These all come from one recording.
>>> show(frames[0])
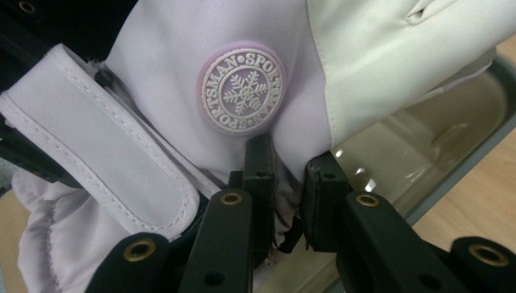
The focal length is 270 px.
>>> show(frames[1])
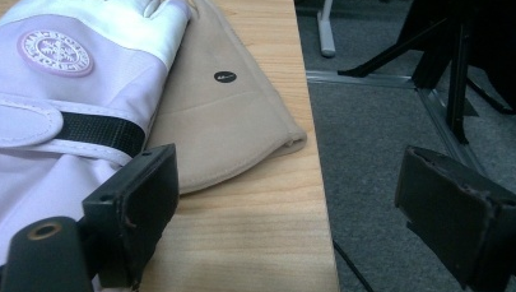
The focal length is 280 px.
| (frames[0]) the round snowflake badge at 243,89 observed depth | 3 inches |
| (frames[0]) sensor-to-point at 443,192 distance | 5 inches |
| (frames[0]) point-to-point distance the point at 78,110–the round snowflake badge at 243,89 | 2 inches |
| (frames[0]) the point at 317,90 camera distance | 3 inches |
